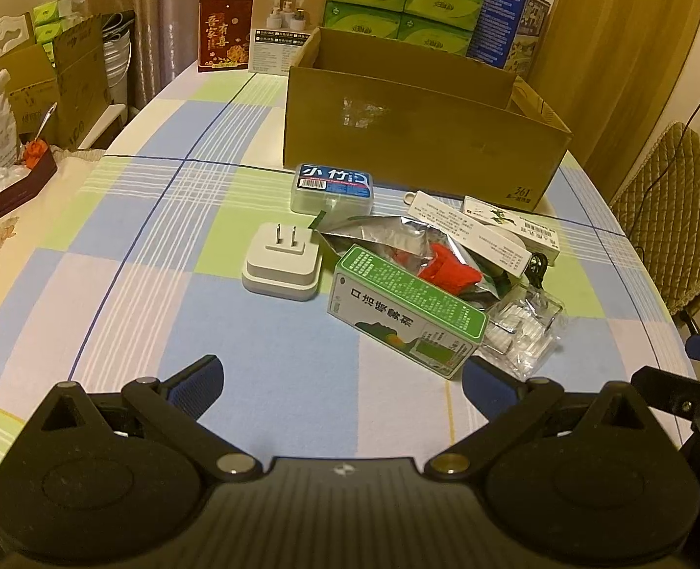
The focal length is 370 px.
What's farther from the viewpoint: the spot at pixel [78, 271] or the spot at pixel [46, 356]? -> It's the spot at pixel [78, 271].
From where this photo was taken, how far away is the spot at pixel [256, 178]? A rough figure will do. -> Roughly 394 millimeters from the viewpoint.
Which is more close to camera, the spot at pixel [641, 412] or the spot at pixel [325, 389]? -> That would be the spot at pixel [641, 412].
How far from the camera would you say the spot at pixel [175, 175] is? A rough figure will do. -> It's about 377 millimeters away.
